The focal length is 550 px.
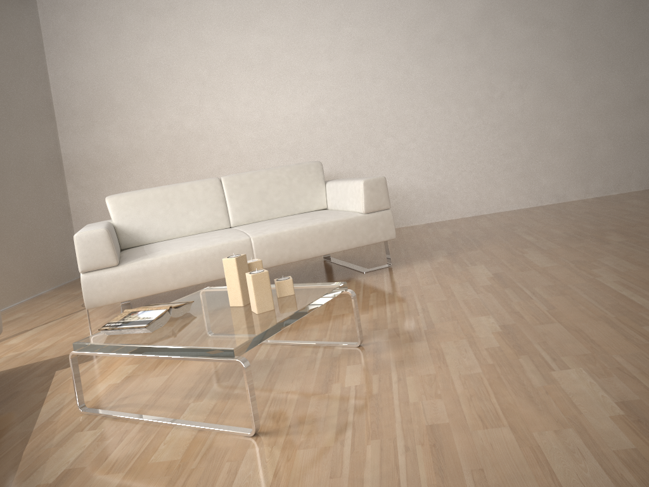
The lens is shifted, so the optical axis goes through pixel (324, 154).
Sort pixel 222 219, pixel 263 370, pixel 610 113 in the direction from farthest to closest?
pixel 610 113 > pixel 222 219 > pixel 263 370

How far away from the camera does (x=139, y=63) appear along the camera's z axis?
210 inches

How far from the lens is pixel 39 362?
8.76 ft

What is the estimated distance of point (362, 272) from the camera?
346 cm

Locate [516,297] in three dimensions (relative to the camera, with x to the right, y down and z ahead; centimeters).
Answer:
(84, 63, 243)

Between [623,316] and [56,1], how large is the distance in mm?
5437

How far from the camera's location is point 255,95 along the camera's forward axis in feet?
17.2

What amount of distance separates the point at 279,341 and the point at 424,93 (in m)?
3.26

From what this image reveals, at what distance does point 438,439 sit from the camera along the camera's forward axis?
1390 mm

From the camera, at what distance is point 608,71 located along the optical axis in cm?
496

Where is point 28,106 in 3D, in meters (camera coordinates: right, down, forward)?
(-2.67, -0.44, 5.02)

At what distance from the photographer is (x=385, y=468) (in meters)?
1.30

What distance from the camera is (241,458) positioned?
1456mm

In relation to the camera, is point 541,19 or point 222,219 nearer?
point 222,219

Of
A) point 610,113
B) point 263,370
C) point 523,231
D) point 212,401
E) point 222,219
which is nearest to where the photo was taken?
point 212,401

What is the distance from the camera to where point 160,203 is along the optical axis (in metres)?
3.55

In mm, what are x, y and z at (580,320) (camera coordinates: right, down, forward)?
(940, 608, 2034)

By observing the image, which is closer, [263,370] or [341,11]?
[263,370]

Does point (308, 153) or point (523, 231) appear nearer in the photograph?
point (523, 231)

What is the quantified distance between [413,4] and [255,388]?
401 cm

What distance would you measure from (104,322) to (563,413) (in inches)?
106

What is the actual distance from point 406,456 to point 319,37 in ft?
14.0

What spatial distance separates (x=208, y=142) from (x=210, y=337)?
3.70m
